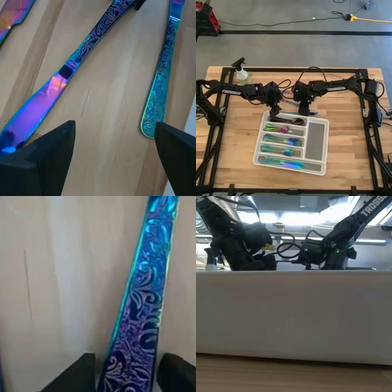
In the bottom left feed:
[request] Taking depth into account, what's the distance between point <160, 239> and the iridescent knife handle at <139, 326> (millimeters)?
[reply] ~27 mm
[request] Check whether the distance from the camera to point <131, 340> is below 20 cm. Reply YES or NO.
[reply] YES.
